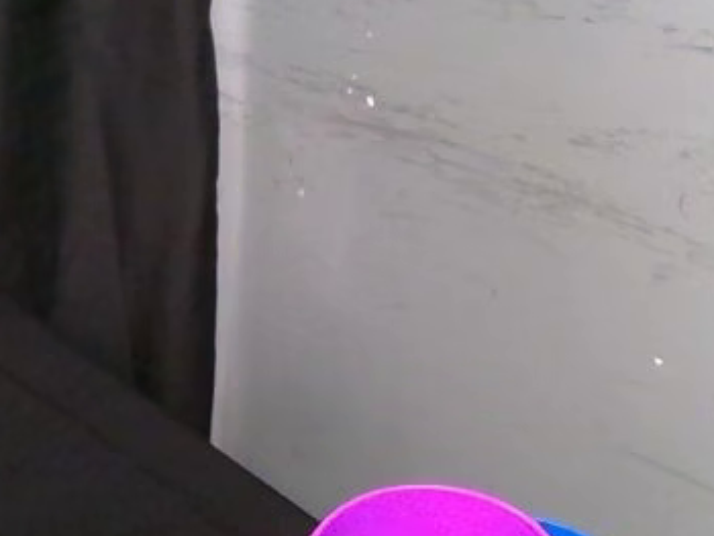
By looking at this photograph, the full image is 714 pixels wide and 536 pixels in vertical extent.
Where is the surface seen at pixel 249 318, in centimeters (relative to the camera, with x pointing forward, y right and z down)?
(97.7, -13.0, 6.3)

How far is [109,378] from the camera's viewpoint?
2.045 feet

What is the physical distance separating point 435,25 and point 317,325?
35.5 centimetres

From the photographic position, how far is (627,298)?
0.634 m

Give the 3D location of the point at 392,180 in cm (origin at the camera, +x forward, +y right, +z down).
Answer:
(76.9, 3.4, -8.2)

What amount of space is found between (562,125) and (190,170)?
0.403m

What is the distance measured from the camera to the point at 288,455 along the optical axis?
3.281 feet

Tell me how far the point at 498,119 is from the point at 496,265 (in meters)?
0.127

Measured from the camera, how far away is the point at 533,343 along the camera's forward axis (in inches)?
27.81

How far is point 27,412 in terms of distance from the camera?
1.891 feet

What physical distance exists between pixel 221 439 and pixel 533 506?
1.603ft

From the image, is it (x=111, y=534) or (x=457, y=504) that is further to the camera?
(x=111, y=534)

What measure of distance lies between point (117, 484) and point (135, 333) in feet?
1.400

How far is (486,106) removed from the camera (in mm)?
678

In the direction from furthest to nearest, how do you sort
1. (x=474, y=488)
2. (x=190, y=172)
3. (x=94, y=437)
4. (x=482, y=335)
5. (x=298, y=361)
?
(x=298, y=361) → (x=190, y=172) → (x=474, y=488) → (x=482, y=335) → (x=94, y=437)

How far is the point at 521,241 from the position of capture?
0.689 meters

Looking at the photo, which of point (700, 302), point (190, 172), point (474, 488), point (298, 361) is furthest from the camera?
point (298, 361)

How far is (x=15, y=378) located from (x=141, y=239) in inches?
11.42

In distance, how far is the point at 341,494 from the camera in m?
0.951

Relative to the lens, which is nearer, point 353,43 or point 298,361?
point 353,43

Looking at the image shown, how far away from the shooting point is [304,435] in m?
0.967

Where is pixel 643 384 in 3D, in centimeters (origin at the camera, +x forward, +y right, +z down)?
(64.2, 23.2, 9.5)

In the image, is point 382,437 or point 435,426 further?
point 382,437
